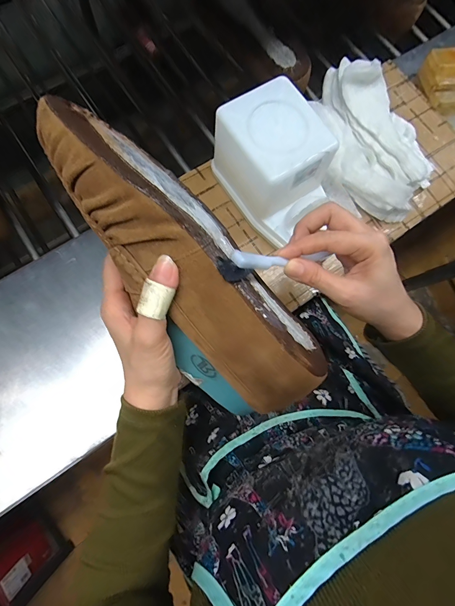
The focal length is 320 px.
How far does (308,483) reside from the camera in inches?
7.75

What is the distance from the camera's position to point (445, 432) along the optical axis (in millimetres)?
221

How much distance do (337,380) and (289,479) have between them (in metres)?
0.243

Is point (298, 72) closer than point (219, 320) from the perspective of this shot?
No

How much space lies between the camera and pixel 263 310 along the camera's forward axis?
0.768 feet

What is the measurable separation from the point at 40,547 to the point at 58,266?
38.18 inches

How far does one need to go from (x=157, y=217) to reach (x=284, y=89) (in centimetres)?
25.2

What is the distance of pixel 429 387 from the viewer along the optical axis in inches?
12.17

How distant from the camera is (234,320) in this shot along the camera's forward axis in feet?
0.753

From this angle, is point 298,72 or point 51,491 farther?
point 51,491

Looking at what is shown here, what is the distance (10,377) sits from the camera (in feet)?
1.222

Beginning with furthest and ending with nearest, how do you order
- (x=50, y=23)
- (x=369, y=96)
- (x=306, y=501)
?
(x=50, y=23)
(x=369, y=96)
(x=306, y=501)

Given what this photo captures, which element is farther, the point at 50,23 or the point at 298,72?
the point at 50,23

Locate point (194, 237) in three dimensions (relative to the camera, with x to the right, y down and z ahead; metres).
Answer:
(-0.023, -0.045, 0.225)

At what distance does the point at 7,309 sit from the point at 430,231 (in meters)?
1.490

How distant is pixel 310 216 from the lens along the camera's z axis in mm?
274

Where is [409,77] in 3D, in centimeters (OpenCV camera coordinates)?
(29.1, -35.9, 51.3)

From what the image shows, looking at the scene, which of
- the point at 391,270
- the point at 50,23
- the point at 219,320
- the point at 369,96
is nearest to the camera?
the point at 219,320

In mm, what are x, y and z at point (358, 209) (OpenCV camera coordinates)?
(177, -127, 435)

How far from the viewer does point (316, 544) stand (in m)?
0.170

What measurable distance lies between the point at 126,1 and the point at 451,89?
0.732 meters

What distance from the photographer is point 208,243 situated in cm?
23.2

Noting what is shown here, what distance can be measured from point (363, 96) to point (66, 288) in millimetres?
463
